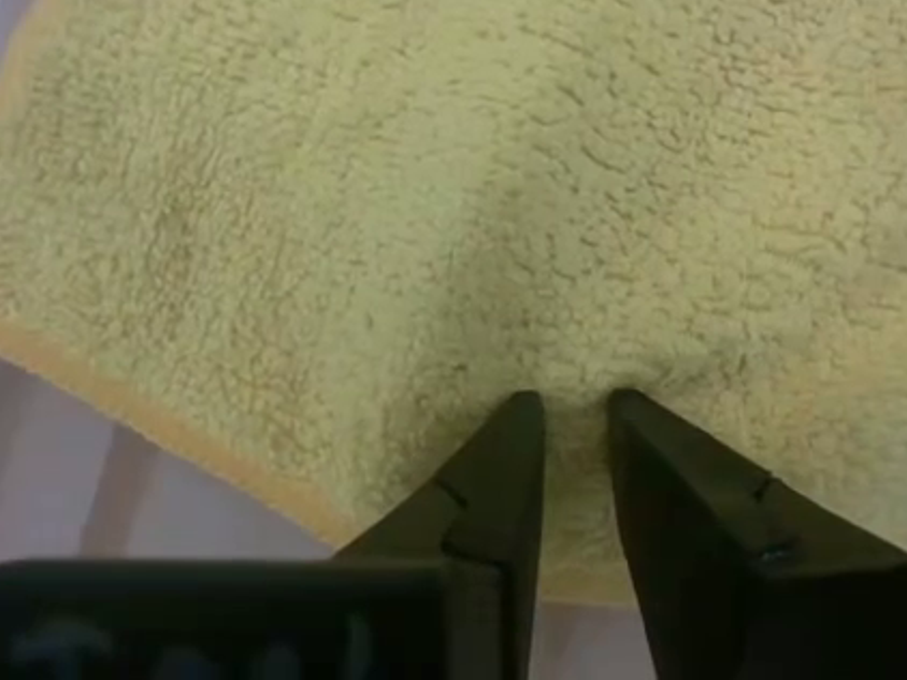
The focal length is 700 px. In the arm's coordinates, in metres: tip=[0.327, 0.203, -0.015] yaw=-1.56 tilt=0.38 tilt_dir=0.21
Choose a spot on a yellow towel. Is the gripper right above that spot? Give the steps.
Yellow towel: pixel (413, 160)
Going straight down, the gripper lands at: (576, 415)
Offset right in the image ≈ -0.025 m
Offset up in the image ≈ 0.039 m
Image right, in the arm's axes = (cos(yaw), sin(yaw)) = (cos(-1.56), sin(-1.56)) = (0.011, -1.000)
Image up, in the arm's axes = (-sin(yaw), cos(yaw)) = (1.000, 0.011)
Move = offset right × image right + offset up × image up = -0.025 × (0.011, -1.000) + 0.039 × (1.000, 0.011) = (0.039, 0.025) m
New position = tip + move = (0.327, 0.203) + (0.039, 0.025) = (0.366, 0.228) m
Length of the move = √(0.039² + 0.025²) = 0.046 m
Lined up (within 0.02 m)? 0.046 ≥ 0.02, so no
